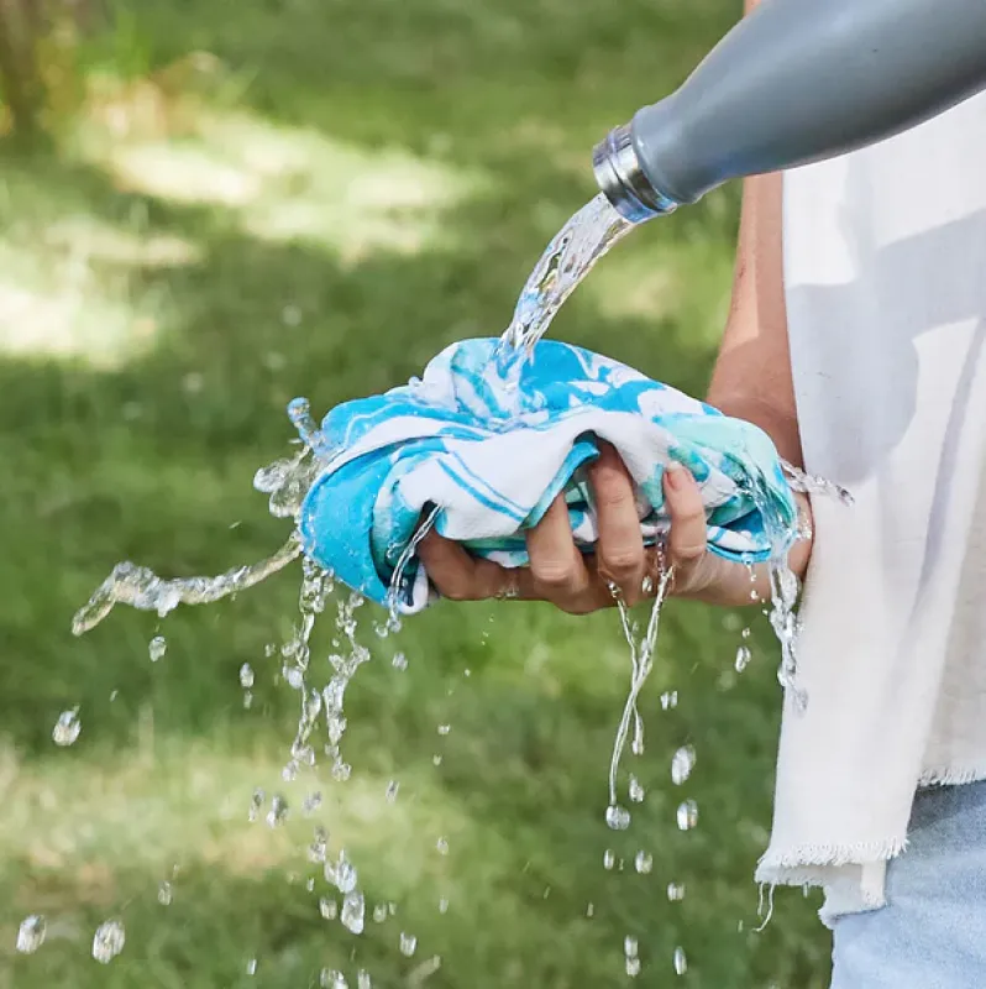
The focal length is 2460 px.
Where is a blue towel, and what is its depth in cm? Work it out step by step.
Location: (522, 465)
Endpoints: (314, 483), (770, 446)
Size in the image = sqrt((770 - 314)^2 + (483 - 446)^2) = 457 px
Real size ≈ 19.5 cm
Depth = focal length * real size / size in the image = 2460 * 19.5 / 457 = 105.0 cm
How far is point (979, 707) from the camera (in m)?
1.177
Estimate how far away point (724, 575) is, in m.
1.170
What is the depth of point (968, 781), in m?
1.174
